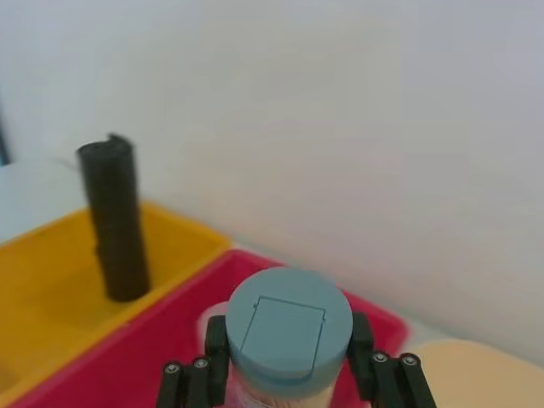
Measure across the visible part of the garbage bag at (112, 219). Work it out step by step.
Real size ≈ 4.2 cm
Opposite edges: (93, 223), (139, 214)
Apparent size = √((139 - 93)² + (223 - 214)²) = 47 px
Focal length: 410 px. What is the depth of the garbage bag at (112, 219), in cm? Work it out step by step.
Depth = focal length · real size / apparent size = 410 · 4.2 / 47 = 36.6 cm
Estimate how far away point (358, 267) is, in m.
0.46
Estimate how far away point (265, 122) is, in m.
0.45
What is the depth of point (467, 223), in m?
0.38
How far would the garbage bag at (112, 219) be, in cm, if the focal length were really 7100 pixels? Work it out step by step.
Depth = focal length · real size / apparent size = 7100 · 4.2 / 47 = 634.5 cm
